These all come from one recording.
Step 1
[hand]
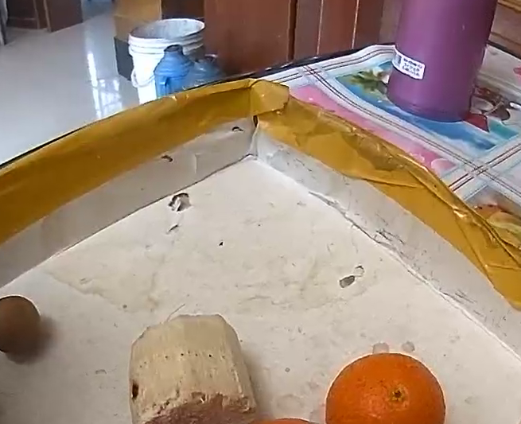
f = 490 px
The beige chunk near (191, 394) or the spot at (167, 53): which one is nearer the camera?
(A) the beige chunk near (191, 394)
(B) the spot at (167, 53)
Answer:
A
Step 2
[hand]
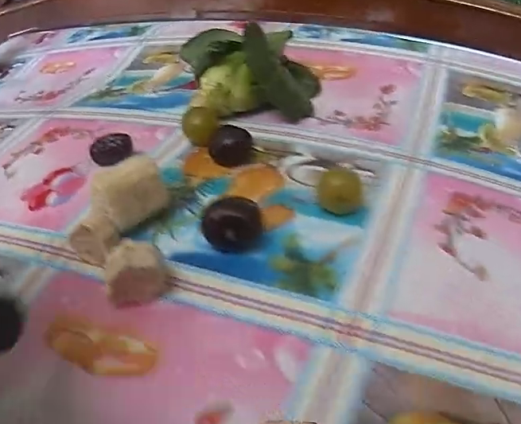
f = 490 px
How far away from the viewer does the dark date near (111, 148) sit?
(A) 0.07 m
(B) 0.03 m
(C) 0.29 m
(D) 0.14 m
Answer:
C
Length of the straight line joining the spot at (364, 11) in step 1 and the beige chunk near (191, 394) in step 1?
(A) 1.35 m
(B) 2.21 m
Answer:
A
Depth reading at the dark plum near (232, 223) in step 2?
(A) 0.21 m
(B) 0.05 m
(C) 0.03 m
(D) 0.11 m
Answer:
A
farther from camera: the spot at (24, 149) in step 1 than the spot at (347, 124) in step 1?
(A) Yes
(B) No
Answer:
A
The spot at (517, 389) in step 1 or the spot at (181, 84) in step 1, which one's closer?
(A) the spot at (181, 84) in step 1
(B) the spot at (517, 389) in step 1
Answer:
B
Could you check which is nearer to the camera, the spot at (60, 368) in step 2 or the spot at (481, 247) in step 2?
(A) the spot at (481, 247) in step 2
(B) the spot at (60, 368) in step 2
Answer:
B
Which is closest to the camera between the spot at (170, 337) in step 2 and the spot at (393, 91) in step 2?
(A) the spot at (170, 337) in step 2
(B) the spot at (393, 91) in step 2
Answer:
A
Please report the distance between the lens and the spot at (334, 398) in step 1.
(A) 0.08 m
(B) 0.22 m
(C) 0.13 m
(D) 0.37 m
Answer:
C
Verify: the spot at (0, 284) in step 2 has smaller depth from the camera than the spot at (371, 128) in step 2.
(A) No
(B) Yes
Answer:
B
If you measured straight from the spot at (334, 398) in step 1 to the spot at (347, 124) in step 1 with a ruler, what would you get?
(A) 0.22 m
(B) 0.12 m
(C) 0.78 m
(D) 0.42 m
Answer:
B
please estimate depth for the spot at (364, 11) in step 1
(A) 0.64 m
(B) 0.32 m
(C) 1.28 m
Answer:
C
